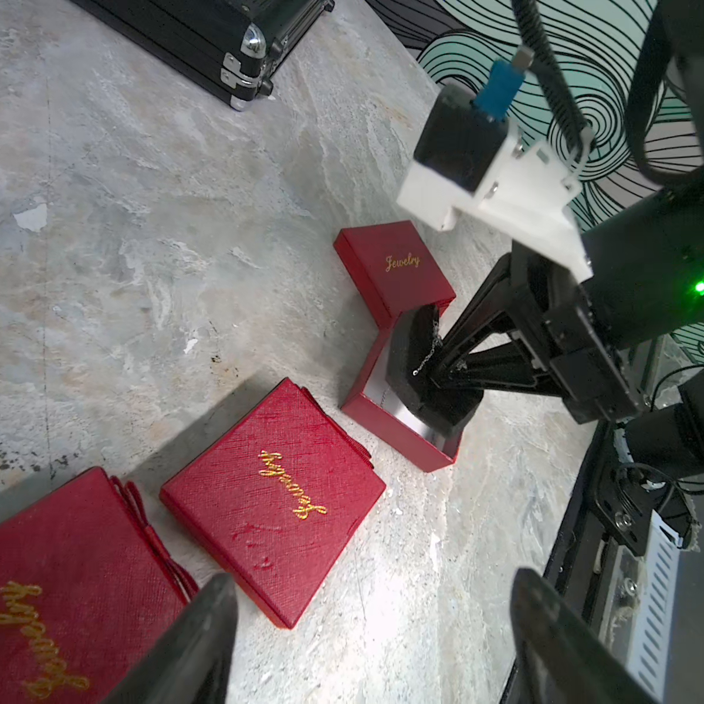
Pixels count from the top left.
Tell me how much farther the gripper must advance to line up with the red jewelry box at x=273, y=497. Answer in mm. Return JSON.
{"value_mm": 86}
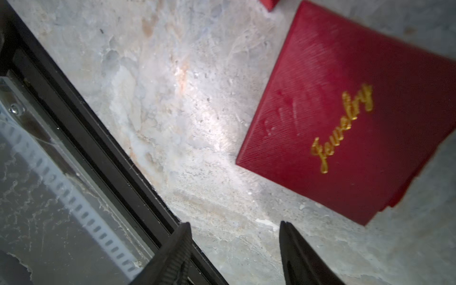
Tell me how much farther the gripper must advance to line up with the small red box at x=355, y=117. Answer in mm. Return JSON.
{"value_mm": 12}
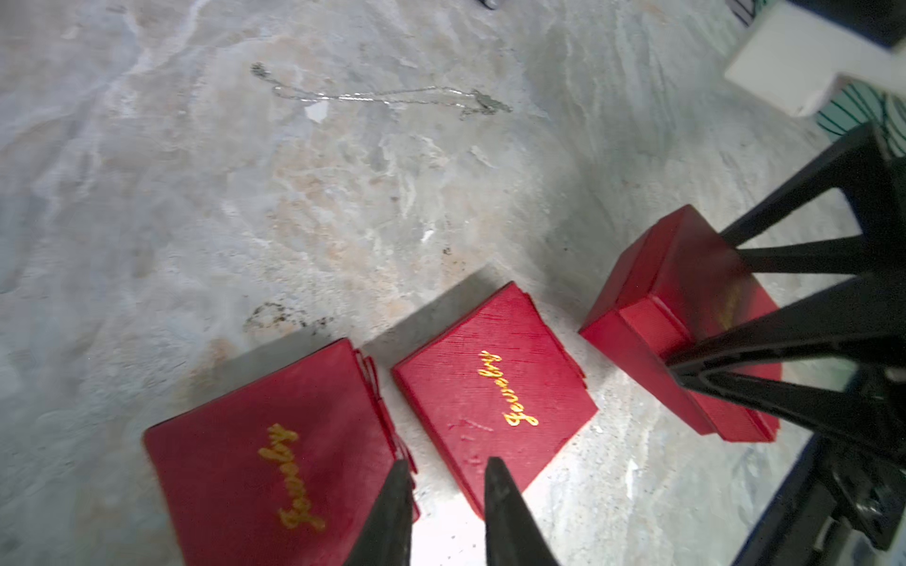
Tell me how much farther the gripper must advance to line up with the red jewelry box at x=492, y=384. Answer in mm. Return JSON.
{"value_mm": 66}
